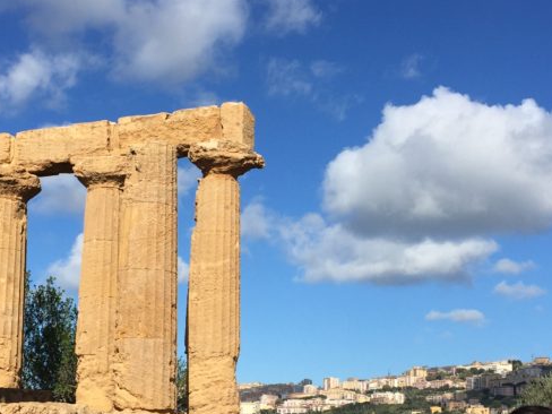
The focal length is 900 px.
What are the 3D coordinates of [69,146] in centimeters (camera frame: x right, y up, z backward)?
(-423, 123, -1844)

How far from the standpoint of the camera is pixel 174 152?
688 inches

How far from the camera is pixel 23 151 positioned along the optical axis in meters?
18.5

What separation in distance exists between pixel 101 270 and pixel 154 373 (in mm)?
3346

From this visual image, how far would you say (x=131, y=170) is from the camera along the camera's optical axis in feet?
56.7

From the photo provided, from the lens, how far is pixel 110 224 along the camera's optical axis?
1837 cm

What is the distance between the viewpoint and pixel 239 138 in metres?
17.5

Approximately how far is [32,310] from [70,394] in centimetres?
402

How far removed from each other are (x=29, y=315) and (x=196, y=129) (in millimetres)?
16441

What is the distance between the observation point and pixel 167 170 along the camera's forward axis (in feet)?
56.2

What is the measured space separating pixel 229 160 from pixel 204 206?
1.06m

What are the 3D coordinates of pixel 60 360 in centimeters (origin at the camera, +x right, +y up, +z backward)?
(-745, -529, -3077)

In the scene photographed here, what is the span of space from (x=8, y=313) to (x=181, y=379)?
52.8ft

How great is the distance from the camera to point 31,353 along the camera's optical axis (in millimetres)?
30872

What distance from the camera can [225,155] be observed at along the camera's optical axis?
56.7 feet

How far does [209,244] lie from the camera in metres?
17.6

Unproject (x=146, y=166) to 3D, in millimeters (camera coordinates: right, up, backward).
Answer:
(-2463, 757, -17122)

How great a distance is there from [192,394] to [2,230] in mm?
5101
